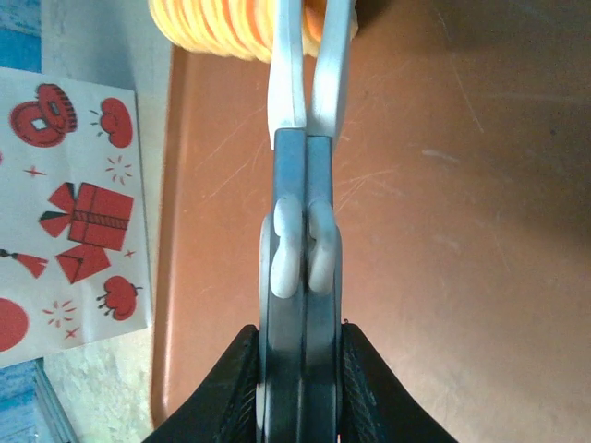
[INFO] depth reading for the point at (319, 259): 8 cm
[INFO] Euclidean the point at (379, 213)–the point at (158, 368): 24 cm
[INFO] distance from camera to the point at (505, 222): 12 cm
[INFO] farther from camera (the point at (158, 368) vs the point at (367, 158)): the point at (158, 368)
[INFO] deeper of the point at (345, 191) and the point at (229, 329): the point at (229, 329)
